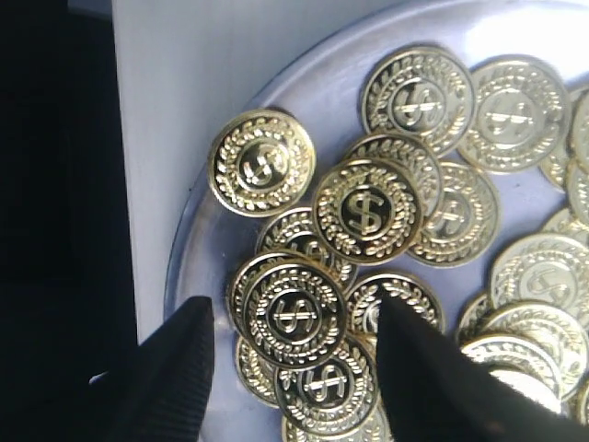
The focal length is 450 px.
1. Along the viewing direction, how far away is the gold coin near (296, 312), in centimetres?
14.7 centimetres.
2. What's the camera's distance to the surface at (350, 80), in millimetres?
141 millimetres.
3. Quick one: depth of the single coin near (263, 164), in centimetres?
14.1 centimetres.
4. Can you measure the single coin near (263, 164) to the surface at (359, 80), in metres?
0.040 metres.
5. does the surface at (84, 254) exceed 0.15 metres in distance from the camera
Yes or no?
Yes.
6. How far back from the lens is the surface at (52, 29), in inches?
13.2 inches.
